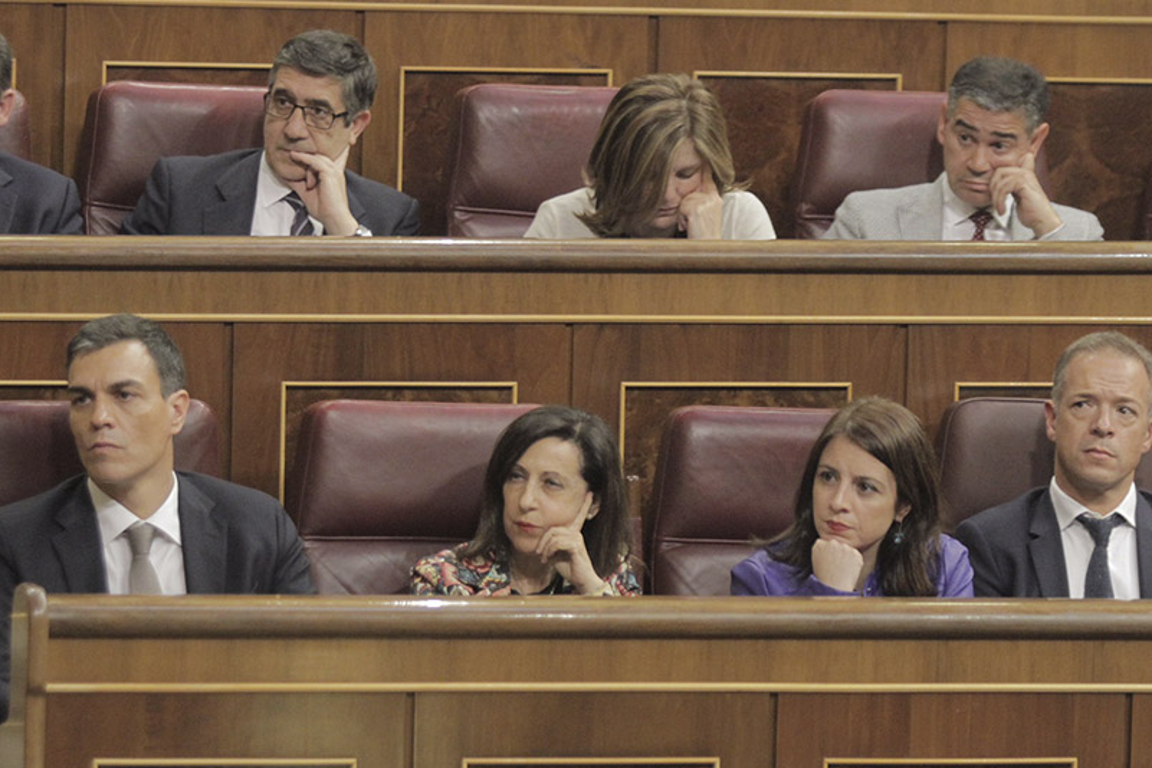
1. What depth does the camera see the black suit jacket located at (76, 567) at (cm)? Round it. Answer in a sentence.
The camera sees the black suit jacket located at (76, 567) at a depth of 448cm.
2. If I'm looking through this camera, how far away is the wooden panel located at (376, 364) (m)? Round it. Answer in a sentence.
Along the camera's viewing axis, the wooden panel located at (376, 364) is 4.93m out.
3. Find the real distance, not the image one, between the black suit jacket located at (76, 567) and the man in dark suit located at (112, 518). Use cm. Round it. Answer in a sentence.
Going straight from the black suit jacket located at (76, 567) to the man in dark suit located at (112, 518) covers 9cm.
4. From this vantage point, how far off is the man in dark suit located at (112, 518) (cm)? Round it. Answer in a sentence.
The man in dark suit located at (112, 518) is at a depth of 453cm.
